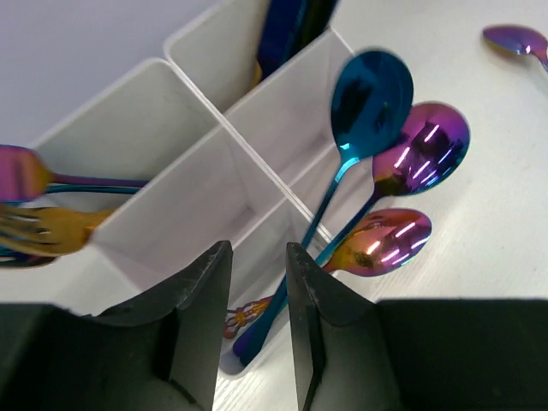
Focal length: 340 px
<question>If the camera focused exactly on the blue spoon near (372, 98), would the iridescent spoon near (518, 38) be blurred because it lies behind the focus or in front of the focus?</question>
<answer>behind the focus</answer>
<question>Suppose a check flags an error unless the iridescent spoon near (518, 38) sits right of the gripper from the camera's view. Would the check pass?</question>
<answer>yes</answer>
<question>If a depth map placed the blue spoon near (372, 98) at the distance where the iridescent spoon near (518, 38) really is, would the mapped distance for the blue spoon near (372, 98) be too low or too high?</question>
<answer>too high</answer>
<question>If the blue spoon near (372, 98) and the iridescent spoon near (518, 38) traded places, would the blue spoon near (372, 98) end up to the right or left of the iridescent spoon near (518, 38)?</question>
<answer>right</answer>
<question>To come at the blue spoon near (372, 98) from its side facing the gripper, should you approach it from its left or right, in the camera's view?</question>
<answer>left</answer>
